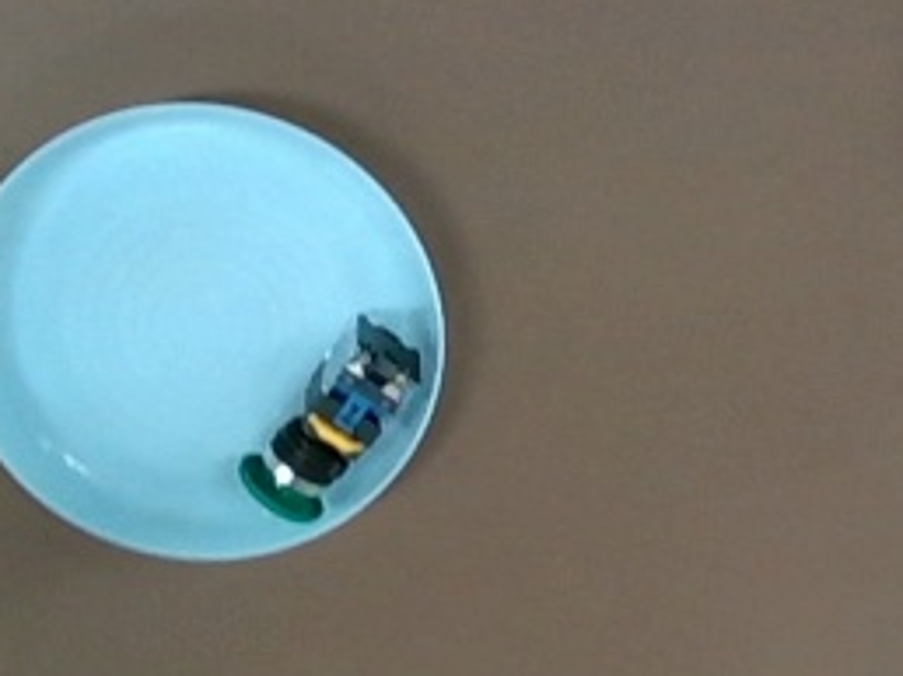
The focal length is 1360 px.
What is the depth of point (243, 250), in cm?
52.8
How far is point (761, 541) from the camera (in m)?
0.59
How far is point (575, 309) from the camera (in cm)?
54.9
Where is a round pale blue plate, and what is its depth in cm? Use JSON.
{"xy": [159, 278], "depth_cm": 52.8}
